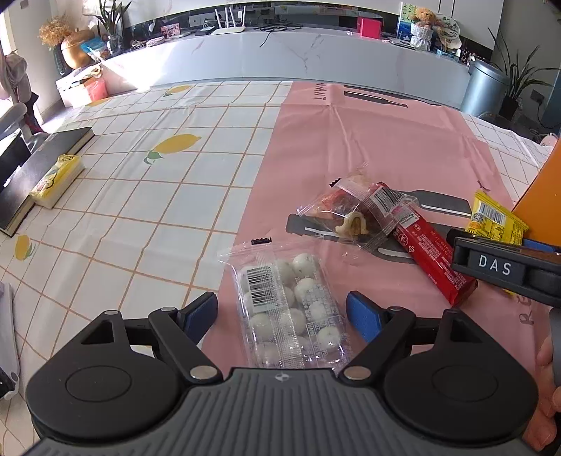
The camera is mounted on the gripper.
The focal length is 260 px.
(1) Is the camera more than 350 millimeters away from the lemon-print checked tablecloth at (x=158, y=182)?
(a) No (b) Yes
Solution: (a) No
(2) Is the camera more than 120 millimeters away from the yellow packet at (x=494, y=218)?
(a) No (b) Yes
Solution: (b) Yes
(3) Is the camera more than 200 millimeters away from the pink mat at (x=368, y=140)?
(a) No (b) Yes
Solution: (b) Yes
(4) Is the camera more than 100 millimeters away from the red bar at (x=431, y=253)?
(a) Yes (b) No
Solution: (a) Yes
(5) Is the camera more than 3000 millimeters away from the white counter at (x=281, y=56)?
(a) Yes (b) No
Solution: (b) No
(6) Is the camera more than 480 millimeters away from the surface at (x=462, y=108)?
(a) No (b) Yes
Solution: (b) Yes
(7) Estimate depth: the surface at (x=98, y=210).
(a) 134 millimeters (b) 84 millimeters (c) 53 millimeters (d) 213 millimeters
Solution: (d) 213 millimeters
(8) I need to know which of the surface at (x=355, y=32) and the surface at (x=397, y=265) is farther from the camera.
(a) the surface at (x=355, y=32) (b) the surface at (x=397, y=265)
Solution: (a) the surface at (x=355, y=32)
